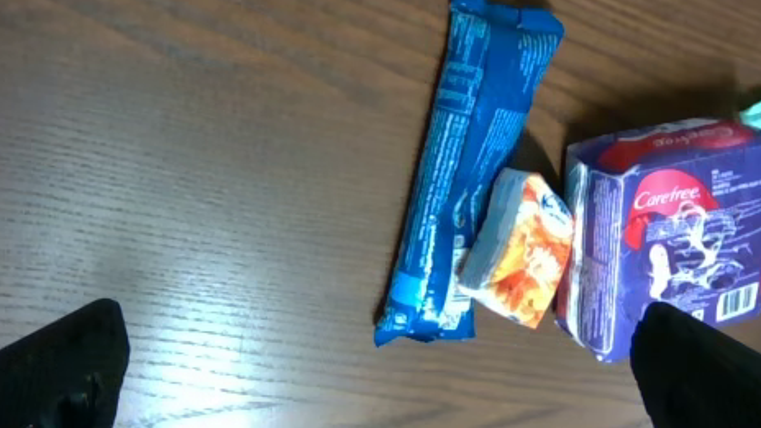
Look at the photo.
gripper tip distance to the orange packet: 0.194 meters
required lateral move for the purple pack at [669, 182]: right
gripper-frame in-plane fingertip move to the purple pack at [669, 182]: right: 0.155 meters, then down: 0.069 meters
